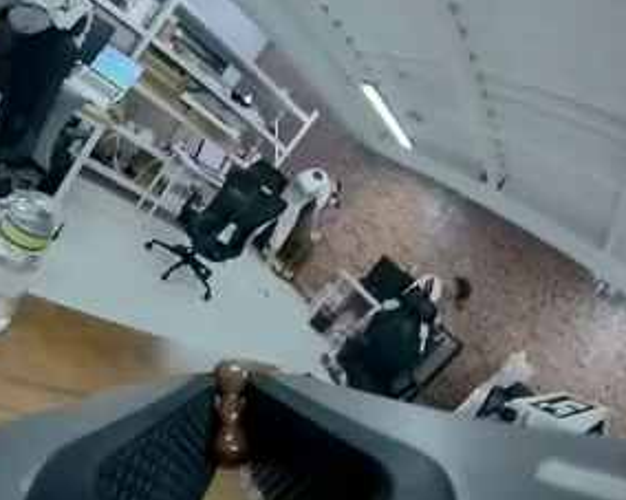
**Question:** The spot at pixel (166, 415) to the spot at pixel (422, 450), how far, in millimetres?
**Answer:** Roughly 62 millimetres

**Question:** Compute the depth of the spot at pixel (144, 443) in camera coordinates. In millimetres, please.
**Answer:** Roughly 67 millimetres

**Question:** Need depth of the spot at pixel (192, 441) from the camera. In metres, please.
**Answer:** Roughly 0.092 metres

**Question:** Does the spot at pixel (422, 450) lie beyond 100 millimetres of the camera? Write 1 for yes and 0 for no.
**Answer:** 0

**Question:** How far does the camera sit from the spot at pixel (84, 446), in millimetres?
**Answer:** Roughly 55 millimetres

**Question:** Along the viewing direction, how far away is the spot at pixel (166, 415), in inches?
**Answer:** Roughly 3.1 inches

